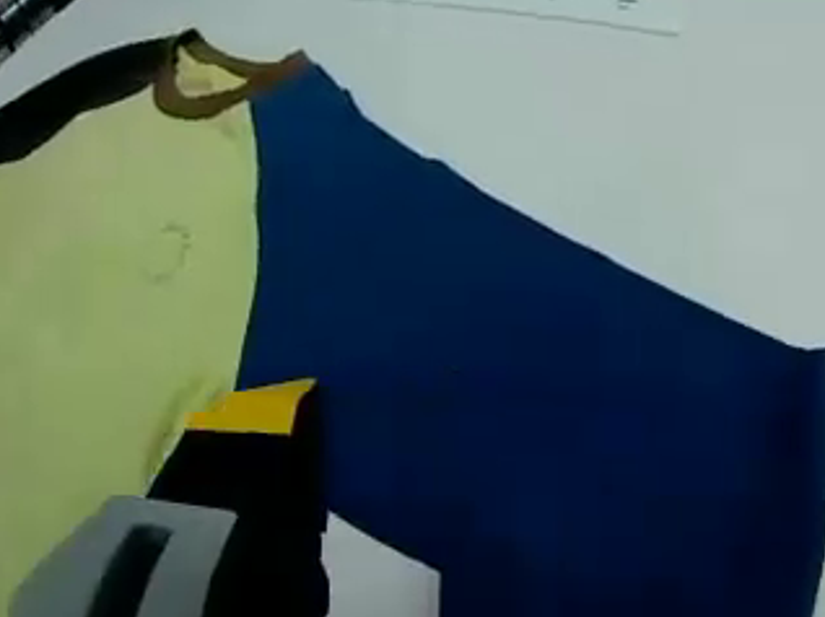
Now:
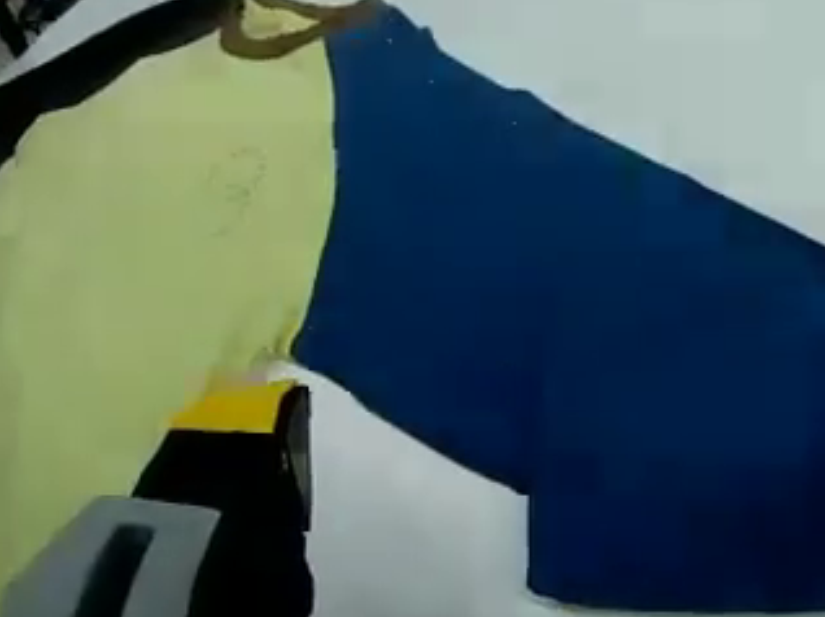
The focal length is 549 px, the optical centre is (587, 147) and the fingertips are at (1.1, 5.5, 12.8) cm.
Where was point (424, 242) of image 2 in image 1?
[342, 318]
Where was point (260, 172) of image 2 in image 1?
[190, 238]
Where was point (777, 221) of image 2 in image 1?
[695, 302]
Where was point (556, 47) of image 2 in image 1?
[484, 101]
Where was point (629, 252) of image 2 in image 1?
[542, 335]
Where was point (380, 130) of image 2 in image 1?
[303, 198]
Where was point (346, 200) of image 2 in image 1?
[269, 272]
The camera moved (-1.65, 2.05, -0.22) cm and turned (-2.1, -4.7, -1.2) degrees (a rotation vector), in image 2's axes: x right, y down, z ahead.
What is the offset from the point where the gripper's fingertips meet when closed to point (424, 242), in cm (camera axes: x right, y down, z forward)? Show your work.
In image 1: (342, 318)
Lens distortion: too large to triangulate
Estimated depth ≈ 18.7 cm
Right of the camera ≈ -5.8 cm
Down from the camera ≈ 3.4 cm
Offset = (right, down, depth) - fingertips = (-5.8, 3.4, 18.7) - (1.1, 5.5, 12.8) = (-6.9, -2.1, 5.9) cm
Between the fingers? no
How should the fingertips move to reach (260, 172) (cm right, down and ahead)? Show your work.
In image 1: (190, 238)
Lens distortion: too large to triangulate
Estimated depth ≈ 21.3 cm
Right of the camera ≈ -14.5 cm
Down from the camera ≈ 1.1 cm
Offset = (right, down, depth) - fingertips = (-14.5, 1.1, 21.3) - (1.1, 5.5, 12.8) = (-15.6, -4.4, 8.5) cm
Between the fingers? no
